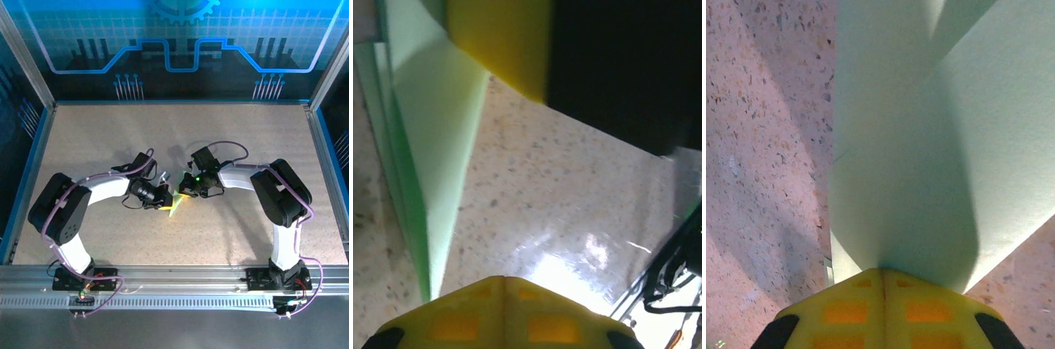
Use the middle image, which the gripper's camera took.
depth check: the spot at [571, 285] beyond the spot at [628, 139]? yes
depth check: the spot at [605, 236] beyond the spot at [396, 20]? yes
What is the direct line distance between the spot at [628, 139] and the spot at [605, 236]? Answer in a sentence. Going straight from the spot at [628, 139] to the spot at [605, 236] covers 172 millimeters.
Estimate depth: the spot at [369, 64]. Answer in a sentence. The estimated depth of the spot at [369, 64] from the camera is 79 millimeters.
